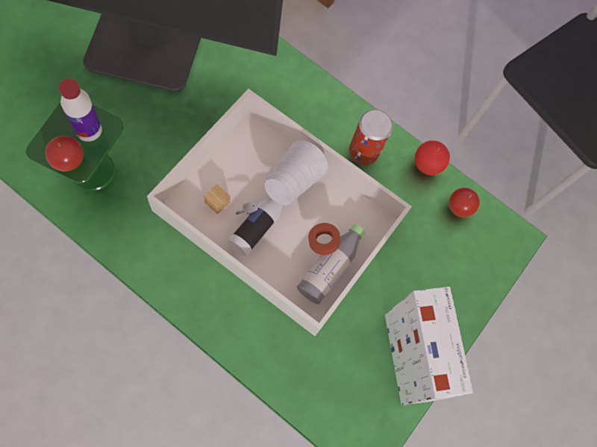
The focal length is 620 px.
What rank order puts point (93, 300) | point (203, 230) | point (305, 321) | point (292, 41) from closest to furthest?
point (305, 321) < point (203, 230) < point (93, 300) < point (292, 41)

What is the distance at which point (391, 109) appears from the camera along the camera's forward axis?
240.5 cm

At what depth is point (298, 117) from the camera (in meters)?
1.313

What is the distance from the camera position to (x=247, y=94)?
1.233 m

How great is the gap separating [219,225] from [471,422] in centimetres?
128.1

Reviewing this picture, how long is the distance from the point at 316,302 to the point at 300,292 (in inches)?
1.49

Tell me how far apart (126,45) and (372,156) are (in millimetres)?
574

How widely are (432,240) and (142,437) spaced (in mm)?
1195

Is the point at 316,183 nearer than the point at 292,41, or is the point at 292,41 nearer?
the point at 316,183

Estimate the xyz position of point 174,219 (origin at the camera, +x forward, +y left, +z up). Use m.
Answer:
(1.143, 0.228, 0.008)

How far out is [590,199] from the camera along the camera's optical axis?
2.362 meters

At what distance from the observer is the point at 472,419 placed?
2.044m

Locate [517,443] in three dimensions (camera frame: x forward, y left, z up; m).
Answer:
(2.033, -0.720, -0.725)

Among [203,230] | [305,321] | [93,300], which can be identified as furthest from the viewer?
[93,300]

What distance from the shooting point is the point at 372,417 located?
1.124 m

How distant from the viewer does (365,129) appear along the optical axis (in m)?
1.180

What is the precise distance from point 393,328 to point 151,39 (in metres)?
0.773

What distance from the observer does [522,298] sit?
2202mm

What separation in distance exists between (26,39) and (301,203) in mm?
684

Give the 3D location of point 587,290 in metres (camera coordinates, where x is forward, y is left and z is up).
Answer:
(2.236, -1.046, -0.244)

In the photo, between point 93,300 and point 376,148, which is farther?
point 93,300

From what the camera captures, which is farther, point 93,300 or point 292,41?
point 292,41

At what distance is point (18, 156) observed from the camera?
1.222m
